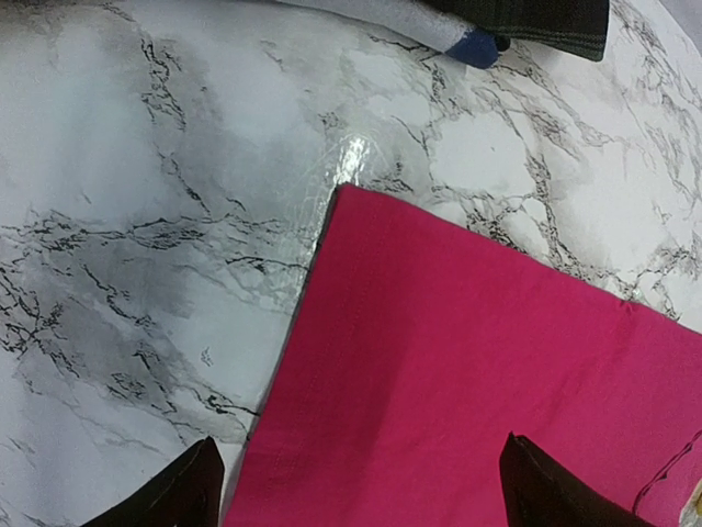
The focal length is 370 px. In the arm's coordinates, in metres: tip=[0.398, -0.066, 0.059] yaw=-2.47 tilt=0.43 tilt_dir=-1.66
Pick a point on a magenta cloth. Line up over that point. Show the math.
Magenta cloth: at (437, 343)
Where the gripper would land: (321, 389)
Offset right in the image ≈ 0.051 m
Offset up in the image ≈ 0.013 m
Image right, in the arm's axes = (cos(yaw), sin(yaw)) = (cos(-2.47), sin(-2.47)) = (-0.783, -0.622)
Image up, in the arm's axes = (-sin(yaw), cos(yaw)) = (0.622, -0.783)
Move = offset right × image right + offset up × image up = 0.051 × (-0.783, -0.622) + 0.013 × (0.622, -0.783) = (-0.032, -0.042) m
Target = tip + move = (0.398, -0.066) + (-0.032, -0.042) = (0.366, -0.108) m
Distance to move = √((-0.032)² + (-0.042)²) = 0.053 m
Lined up already (within 0.02 m)? 0.053 ≥ 0.02, so no
